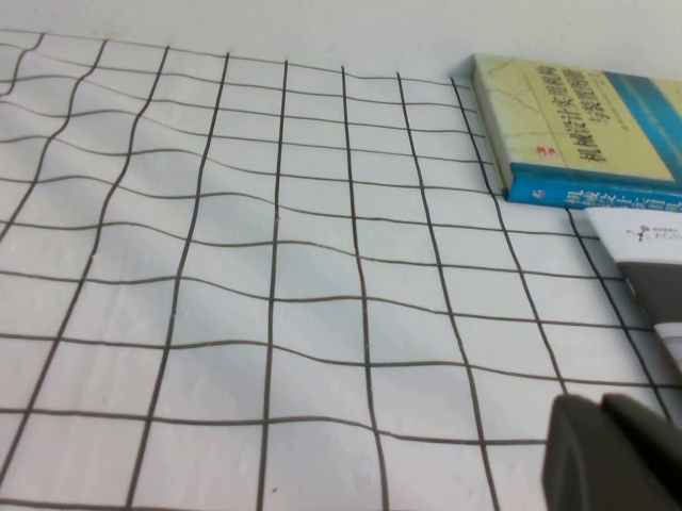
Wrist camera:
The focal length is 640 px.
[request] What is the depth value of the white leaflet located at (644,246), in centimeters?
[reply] 38.2 cm.
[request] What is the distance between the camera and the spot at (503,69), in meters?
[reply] 0.517 m.
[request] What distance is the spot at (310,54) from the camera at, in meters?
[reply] 0.527 m.
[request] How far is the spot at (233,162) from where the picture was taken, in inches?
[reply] 16.2 in.
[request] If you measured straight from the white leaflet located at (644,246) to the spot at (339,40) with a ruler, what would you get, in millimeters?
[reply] 282 mm.
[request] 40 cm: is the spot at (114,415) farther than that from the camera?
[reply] Nope.
